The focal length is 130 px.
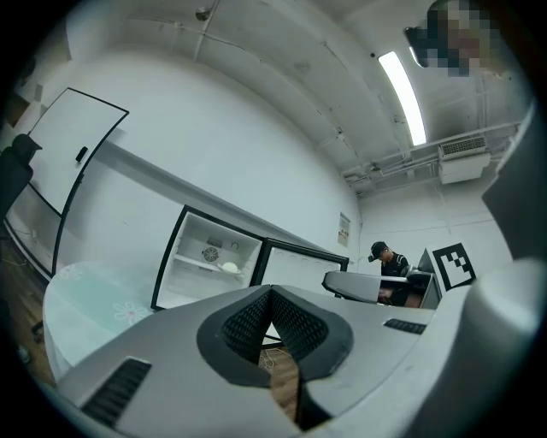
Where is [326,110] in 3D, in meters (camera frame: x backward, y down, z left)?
(-1.495, -1.609, -0.777)

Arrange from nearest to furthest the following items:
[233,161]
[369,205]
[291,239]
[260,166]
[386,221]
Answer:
[233,161], [260,166], [291,239], [386,221], [369,205]

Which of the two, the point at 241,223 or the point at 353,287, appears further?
the point at 241,223

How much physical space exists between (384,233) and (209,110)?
3224 millimetres

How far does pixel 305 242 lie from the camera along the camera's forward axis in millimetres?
1556

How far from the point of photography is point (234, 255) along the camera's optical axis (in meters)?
0.754

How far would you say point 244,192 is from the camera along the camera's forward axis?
45.51 inches

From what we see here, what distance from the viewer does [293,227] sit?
1.440 meters

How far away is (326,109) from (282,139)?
2.920 ft

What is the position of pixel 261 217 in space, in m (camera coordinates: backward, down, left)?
(-1.227, -0.017, 0.126)

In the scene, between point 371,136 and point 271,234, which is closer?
point 271,234

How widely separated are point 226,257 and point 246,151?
104.1 centimetres

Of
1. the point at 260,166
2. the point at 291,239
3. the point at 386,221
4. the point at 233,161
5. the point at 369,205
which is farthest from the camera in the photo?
the point at 369,205

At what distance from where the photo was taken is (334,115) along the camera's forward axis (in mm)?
1519

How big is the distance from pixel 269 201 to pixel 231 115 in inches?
41.79

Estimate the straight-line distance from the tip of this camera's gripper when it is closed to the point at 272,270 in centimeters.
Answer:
48.5

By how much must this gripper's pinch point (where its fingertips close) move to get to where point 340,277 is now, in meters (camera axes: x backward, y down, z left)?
(-0.033, 0.019, -0.075)

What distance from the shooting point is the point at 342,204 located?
2145 millimetres

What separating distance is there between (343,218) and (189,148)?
2356 millimetres

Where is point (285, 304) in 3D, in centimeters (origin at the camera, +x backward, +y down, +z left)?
(-8.3, 6.2, -0.8)

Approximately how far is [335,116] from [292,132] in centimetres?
71.1

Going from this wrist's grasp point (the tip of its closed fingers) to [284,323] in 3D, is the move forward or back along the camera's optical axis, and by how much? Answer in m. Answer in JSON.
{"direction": "back", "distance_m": 0.028}

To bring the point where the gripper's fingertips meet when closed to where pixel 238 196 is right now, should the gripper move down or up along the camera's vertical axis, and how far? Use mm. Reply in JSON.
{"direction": "up", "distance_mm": 260}

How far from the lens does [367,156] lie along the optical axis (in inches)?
74.09

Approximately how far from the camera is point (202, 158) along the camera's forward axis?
963mm

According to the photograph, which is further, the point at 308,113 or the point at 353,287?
the point at 308,113

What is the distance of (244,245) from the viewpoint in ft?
2.540
